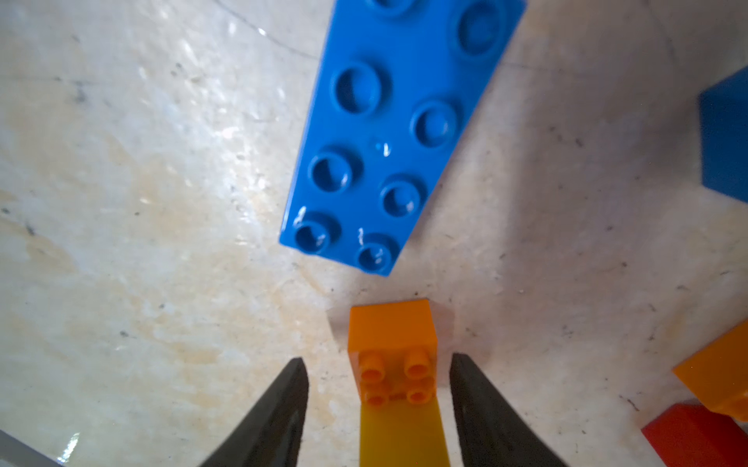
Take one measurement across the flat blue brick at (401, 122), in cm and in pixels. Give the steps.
True size ≈ 3.2 cm
Opposite edges: (313, 94), (458, 140)
Size in pixels = sqrt((458 - 313)^2 + (140 - 94)^2) = 152 px
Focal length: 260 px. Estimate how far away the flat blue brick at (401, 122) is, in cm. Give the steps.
Distance = focal length * true size / size in pixels = 260 * 3.2 / 152 = 5.5 cm
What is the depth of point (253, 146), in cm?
7.7
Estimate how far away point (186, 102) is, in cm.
7.1
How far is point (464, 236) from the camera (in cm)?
9.5
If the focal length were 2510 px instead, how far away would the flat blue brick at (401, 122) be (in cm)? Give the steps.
Distance = focal length * true size / size in pixels = 2510 * 3.2 / 152 = 52.8 cm
